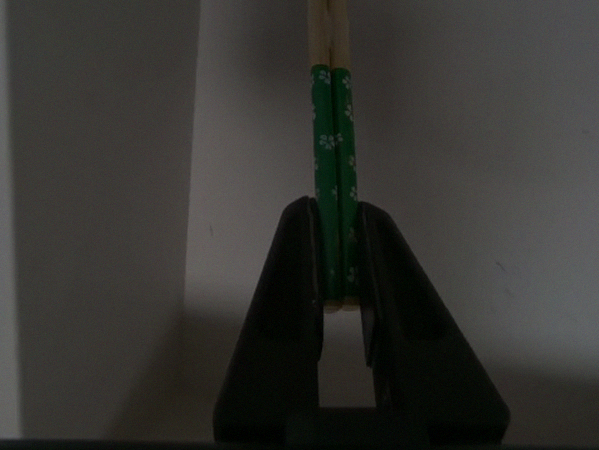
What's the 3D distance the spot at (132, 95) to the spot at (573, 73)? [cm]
22.8 cm
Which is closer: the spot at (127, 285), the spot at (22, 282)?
the spot at (22, 282)
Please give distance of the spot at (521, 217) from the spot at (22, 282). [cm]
24.6 cm
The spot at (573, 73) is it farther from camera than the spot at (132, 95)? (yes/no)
yes
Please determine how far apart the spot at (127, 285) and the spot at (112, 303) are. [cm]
1.4 cm
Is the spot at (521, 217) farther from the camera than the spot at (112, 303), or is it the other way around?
the spot at (521, 217)
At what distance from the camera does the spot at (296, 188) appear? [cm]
25.5 cm
